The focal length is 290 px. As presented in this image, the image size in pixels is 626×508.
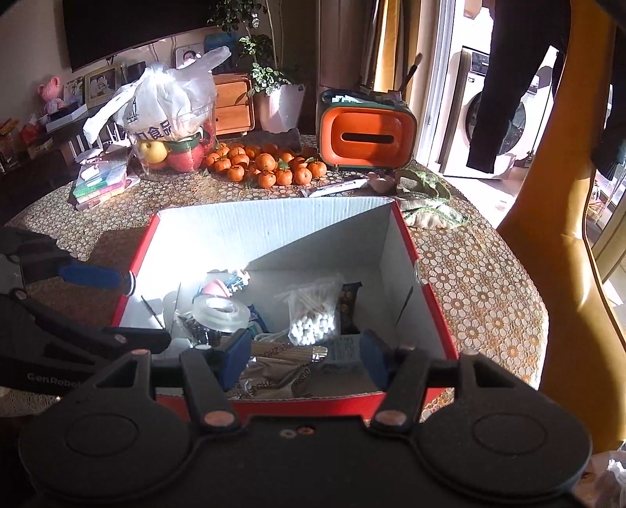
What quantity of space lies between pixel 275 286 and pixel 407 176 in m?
0.312

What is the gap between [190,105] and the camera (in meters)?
0.475

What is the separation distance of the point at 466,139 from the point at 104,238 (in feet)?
5.841

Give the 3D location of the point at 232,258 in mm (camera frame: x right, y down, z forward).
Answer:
(-96, -10, 370)

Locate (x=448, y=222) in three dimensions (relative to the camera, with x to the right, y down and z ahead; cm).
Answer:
(24.0, -7.5, 45.1)

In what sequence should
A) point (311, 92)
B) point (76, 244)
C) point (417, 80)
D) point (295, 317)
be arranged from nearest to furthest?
point (295, 317)
point (76, 244)
point (417, 80)
point (311, 92)

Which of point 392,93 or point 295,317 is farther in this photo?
point 392,93

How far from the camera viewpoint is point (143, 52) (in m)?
1.322

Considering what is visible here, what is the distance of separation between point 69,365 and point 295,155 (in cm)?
56.6

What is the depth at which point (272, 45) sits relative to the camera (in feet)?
4.392

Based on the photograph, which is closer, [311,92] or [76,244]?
[76,244]

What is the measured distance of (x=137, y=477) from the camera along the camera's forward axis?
34mm

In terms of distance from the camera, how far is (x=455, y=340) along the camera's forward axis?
1.033 feet

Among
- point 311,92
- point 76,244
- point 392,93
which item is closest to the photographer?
point 76,244

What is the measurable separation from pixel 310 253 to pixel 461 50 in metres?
1.520

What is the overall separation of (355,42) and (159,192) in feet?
4.378

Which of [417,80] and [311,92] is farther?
[311,92]

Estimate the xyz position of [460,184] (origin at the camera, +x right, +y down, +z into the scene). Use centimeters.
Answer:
(97.0, -52.2, 160.8)

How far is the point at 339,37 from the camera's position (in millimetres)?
1185

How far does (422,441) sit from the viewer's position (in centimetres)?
4.7

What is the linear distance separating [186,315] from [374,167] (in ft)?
1.482

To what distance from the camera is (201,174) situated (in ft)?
1.909

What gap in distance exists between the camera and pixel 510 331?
0.316m
